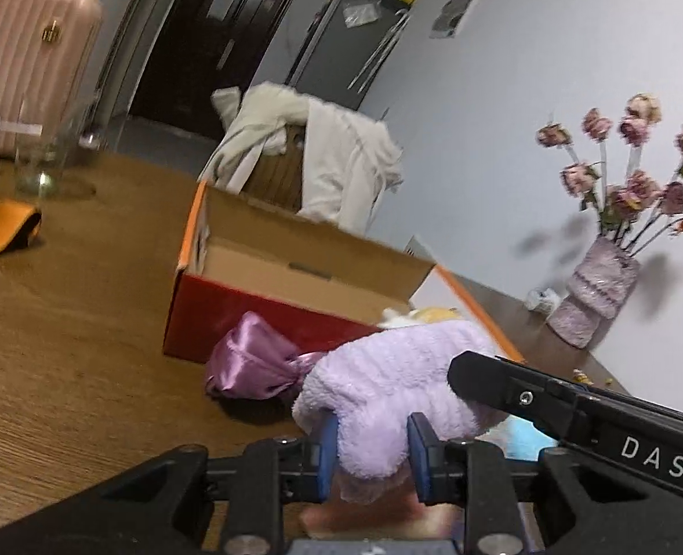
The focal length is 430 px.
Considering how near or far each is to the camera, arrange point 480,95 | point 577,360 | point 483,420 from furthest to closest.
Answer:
1. point 480,95
2. point 577,360
3. point 483,420

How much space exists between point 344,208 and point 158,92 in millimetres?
3933

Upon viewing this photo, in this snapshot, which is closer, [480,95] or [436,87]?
[480,95]

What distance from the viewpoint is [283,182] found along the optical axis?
1237 millimetres

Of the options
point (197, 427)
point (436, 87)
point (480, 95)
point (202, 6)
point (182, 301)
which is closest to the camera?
point (197, 427)

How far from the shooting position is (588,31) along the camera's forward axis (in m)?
1.136

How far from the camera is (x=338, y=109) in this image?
4.084ft

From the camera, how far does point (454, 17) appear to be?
6.728 ft

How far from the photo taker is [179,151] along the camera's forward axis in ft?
12.098

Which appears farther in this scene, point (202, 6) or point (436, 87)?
point (202, 6)

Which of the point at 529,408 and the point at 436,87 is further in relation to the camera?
the point at 436,87

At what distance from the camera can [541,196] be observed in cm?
119.2

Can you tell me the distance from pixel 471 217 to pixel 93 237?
4.328 ft

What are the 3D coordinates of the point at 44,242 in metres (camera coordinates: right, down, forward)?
(-0.285, -0.040, 0.345)

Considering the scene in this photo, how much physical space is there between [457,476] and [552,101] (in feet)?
4.830

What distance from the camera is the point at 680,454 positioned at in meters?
0.077

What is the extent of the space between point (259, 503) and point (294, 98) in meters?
1.254

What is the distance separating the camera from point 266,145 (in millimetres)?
1181

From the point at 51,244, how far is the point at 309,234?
0.299 meters

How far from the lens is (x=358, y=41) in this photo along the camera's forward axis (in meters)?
2.807

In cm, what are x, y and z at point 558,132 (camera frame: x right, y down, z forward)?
(48.8, -34.5, 87.0)

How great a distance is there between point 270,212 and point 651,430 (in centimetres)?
46.0

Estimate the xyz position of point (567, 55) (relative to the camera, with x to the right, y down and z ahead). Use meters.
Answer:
(0.756, -0.793, 1.212)
